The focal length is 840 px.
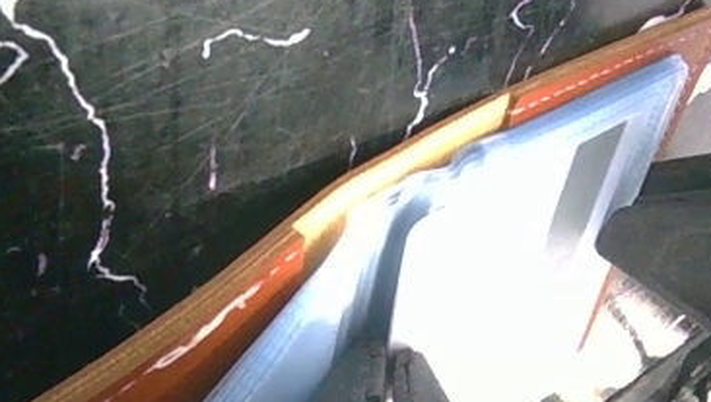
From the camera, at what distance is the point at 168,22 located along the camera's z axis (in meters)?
0.08

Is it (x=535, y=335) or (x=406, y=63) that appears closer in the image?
(x=406, y=63)

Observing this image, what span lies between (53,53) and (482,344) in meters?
0.12

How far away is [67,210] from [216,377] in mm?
32

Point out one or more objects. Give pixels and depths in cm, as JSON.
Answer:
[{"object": "brown cover", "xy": [173, 389], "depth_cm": 10.3}]

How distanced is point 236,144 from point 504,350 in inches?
3.99

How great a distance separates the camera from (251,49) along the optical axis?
0.295 ft

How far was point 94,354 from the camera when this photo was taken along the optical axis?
0.348 feet

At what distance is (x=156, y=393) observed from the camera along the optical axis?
4.01 inches

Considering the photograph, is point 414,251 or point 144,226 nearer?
point 144,226

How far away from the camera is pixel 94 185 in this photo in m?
0.09

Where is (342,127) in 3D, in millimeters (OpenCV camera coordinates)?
(-1, -9, 109)

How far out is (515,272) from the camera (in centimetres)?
15.9

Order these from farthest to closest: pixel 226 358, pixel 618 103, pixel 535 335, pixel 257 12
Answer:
pixel 535 335 → pixel 618 103 → pixel 226 358 → pixel 257 12

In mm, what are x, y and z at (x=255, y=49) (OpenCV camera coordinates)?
(-10, -16, 90)

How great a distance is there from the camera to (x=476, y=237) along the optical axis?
0.456ft

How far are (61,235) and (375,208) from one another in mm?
43

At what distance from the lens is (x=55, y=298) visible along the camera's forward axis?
9.5cm
